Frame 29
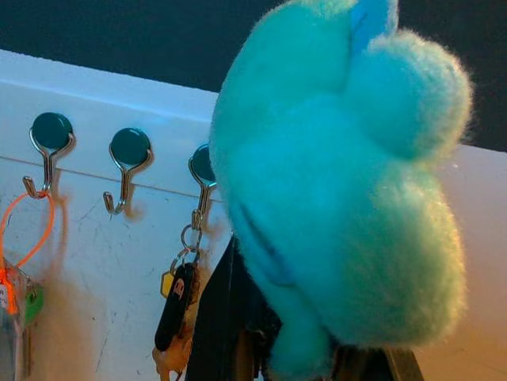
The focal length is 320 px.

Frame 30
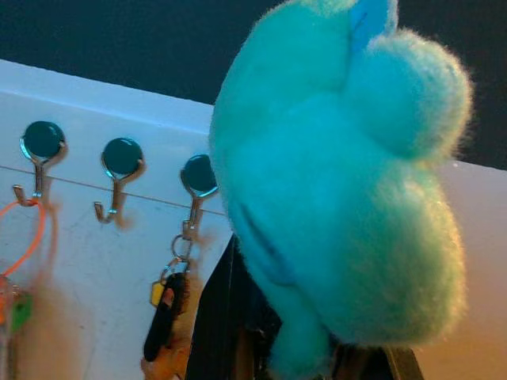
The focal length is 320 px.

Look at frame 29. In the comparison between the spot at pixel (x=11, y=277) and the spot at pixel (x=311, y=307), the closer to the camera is the spot at pixel (x=311, y=307).
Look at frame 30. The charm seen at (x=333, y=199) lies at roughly 5.5 centimetres from the camera.
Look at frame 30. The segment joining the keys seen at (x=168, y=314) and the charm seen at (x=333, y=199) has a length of 13.4 centimetres.
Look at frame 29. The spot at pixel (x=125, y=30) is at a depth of 16.9 centimetres.
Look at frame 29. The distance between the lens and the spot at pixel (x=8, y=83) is 17.0 centimetres.
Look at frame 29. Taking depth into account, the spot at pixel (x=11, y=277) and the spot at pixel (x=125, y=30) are 13.7 centimetres apart.
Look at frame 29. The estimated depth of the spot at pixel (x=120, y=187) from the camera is 16.9 centimetres.
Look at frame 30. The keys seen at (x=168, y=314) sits 15.9 centimetres from the camera.
